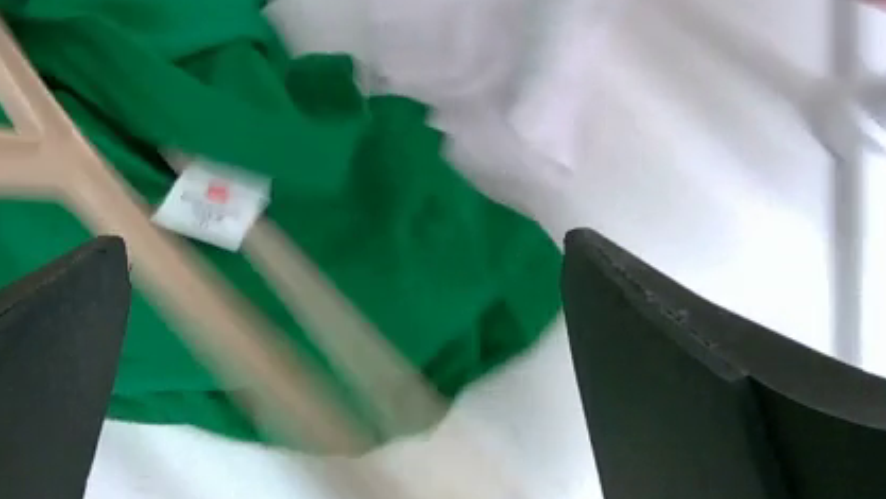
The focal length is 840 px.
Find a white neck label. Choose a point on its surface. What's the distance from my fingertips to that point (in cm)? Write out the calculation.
Where the fingertips would meet: pixel (344, 250), depth ≈ 14.9 cm
White neck label: pixel (211, 207), depth ≈ 29.3 cm
Ahead = object depth - fingertip depth = 29.3 - 14.9 = 14.4 cm
Right of the fingertips ≈ -5.1 cm
Down from the fingertips ≈ 0.3 cm
Total distance = √(ahead² + right² + down²) = √(14.4² + (-5.1)² + 0.3²) = 15.3 cm
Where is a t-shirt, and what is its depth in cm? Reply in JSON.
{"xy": [370, 179], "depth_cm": 36.7}
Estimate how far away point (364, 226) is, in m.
0.359
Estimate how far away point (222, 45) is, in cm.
32.2
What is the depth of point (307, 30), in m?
0.466
